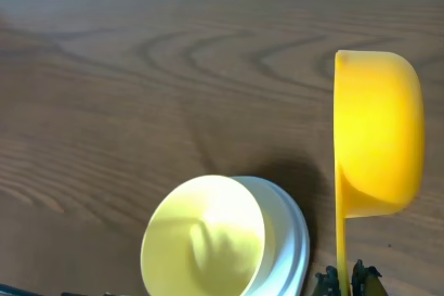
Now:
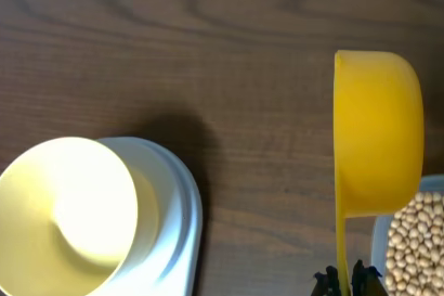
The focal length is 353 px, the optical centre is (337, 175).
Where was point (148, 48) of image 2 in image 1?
[280, 101]
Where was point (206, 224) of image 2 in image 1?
[311, 265]
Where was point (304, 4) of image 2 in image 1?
[423, 72]
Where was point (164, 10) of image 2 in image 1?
[297, 69]
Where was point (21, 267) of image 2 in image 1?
[164, 279]
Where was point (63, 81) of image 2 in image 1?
[209, 123]
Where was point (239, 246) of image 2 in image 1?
hidden
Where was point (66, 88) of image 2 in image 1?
[211, 129]
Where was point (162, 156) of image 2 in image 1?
[283, 199]
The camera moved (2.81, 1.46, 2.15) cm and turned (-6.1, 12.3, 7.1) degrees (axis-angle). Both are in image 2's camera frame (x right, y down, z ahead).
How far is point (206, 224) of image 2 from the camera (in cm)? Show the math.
Same point in image 1: (311, 265)
Lens distortion: small
Corrected for the turn = (311, 265) rotated by (6.1, -12.3, -7.1) degrees = (243, 236)
Disparity in x = 243 - 206 = 37 px
Pixels from centre = 243 - 337 = -94 px
Depth = (focal length · move right - pixels from centre · move ahead) / disparity = (353 · 2.81 - (-94) · 2.15) / 37 = (991.93 - (-202.1)) / 37 = 1194.03 / 37 = 32.3 cm
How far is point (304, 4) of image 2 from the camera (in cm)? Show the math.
Same point in image 1: (423, 72)
Lens distortion: small
Corrected for the turn = (423, 72) rotated by (6.1, -12.3, -7.1) degrees = (332, 27)
Disparity in x = 332 - 304 = 28 px
Pixels from centre = 332 - 337 = -5 px
Depth = (focal length · move right - pixels from centre · move ahead) / disparity = (353 · 2.81 - (-5) · 2.15) / 28 = (991.93 - (-10.75)) / 28 = 1002.68 / 28 = 35.8 cm
